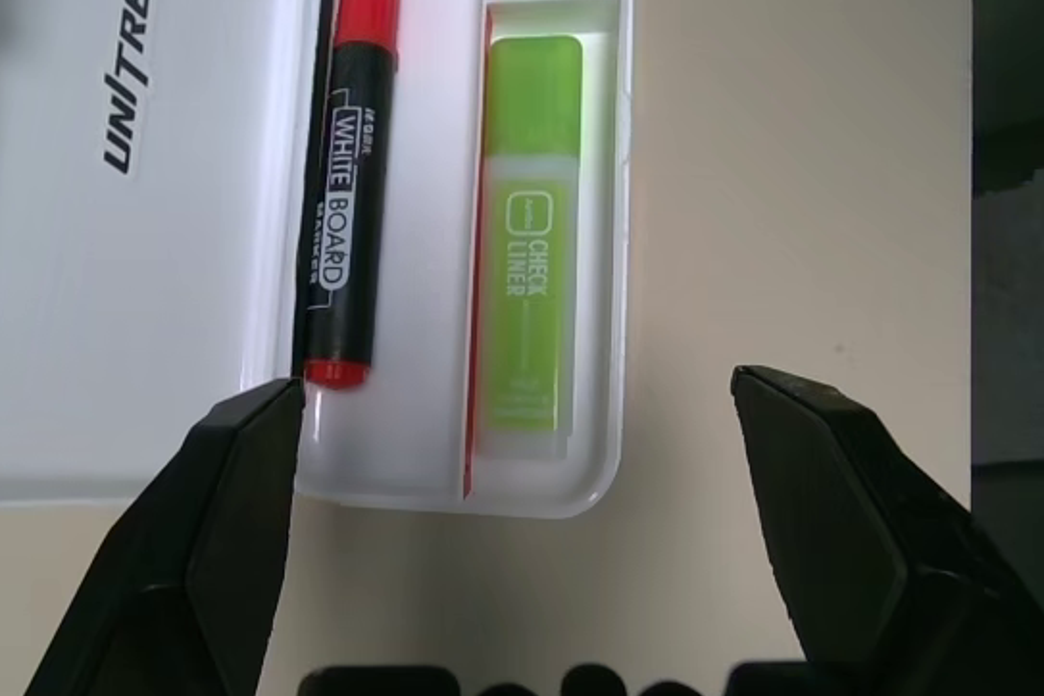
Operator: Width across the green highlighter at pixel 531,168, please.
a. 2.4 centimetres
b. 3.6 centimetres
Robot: a
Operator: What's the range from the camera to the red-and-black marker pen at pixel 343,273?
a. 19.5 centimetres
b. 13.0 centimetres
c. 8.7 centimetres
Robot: a
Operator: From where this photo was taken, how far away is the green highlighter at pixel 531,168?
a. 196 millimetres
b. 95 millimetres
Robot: a
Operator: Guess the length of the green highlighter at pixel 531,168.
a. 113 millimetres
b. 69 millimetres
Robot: a
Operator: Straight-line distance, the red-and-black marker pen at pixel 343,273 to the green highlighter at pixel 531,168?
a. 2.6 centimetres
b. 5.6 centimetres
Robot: b
